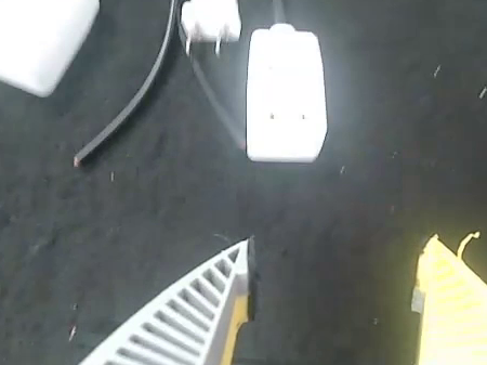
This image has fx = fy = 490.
the white socket grasp width ... 0.030 m
the white socket @ column 285, row 95 to the loose plug @ column 210, row 14 straight line ... 0.054 m
